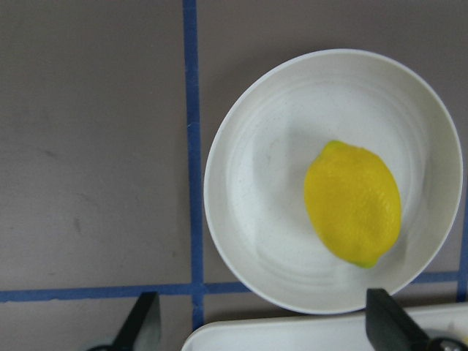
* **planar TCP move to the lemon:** Right: 6 centimeters and up: 3 centimeters
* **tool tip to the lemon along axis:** 6 centimeters
